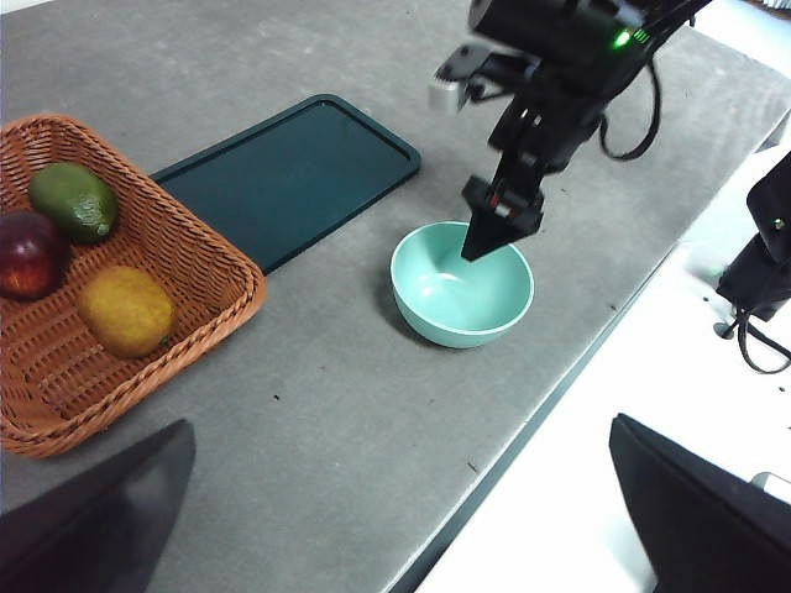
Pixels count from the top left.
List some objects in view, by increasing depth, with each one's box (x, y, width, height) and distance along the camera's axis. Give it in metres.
1. yellow fruit: [78, 266, 98, 92]; 0.400 m
2. brown wicker basket: [0, 114, 266, 343]; 0.408 m
3. dark red fruit: [0, 211, 69, 89]; 0.415 m
4. green avocado: [28, 162, 89, 81]; 0.449 m
5. mint green bowl: [391, 221, 143, 127]; 0.507 m
6. dark green tray: [152, 95, 268, 178]; 0.564 m

